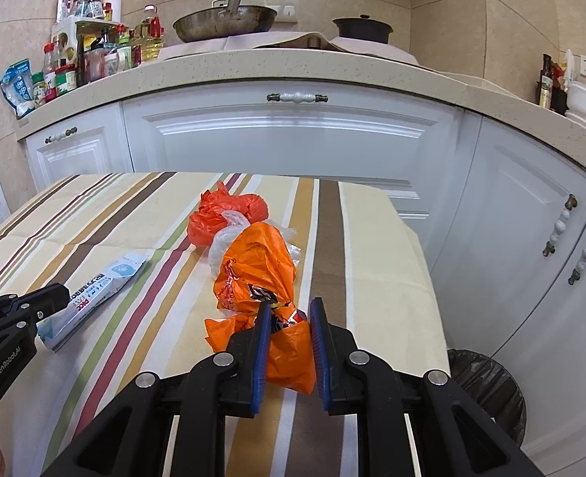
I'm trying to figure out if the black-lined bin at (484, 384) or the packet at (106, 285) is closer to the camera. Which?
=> the packet
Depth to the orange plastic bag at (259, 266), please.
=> roughly 136 mm
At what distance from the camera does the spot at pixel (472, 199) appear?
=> roughly 511 mm
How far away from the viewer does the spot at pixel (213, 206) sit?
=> roughly 238 mm
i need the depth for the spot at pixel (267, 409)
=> roughly 129 mm
